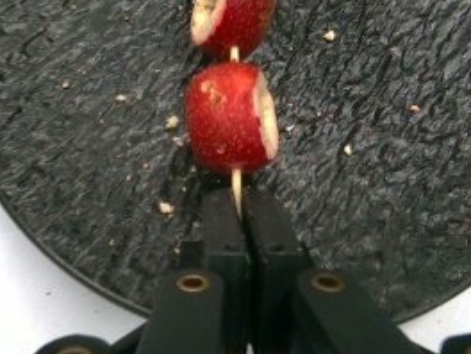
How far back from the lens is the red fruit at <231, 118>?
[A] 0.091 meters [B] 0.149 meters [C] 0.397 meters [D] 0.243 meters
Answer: [A] 0.091 meters
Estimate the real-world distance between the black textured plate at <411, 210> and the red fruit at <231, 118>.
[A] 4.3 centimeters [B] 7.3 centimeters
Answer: [B] 7.3 centimeters
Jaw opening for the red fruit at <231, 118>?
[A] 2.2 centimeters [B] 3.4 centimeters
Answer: [A] 2.2 centimeters
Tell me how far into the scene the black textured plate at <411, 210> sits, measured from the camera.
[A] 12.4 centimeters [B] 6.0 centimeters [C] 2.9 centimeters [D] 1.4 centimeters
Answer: [A] 12.4 centimeters
